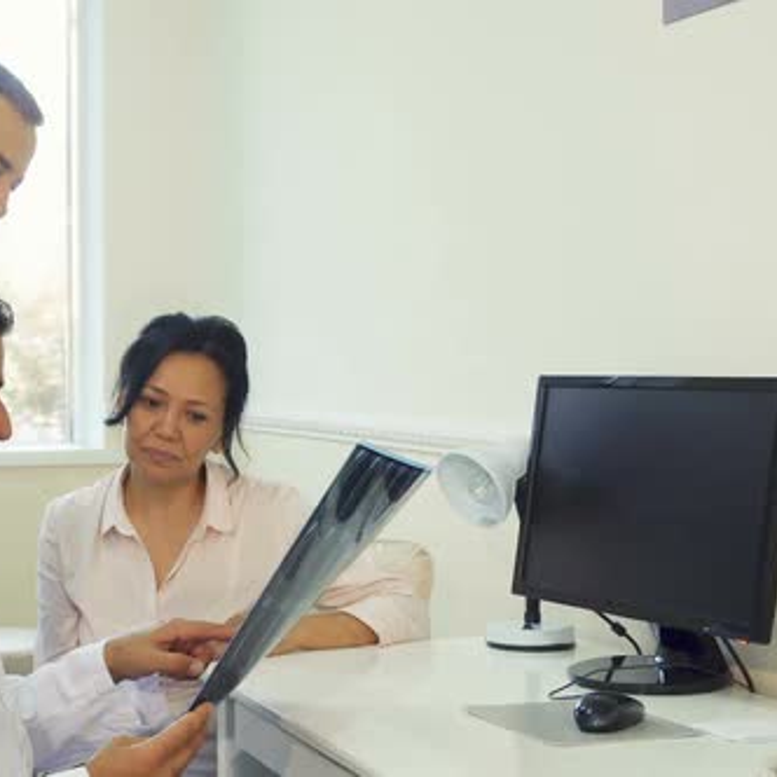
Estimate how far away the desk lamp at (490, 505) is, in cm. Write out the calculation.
Endpoints: (478, 447), (530, 651)
Real size ~ 29.6 cm
Size in the image = sqrt((530 - 478)**2 + (651 - 447)**2) = 211 px
Focal length ~ 1480 px
Depth = focal length * real size / size in the image = 1480 * 29.6 / 211 = 207.6 cm
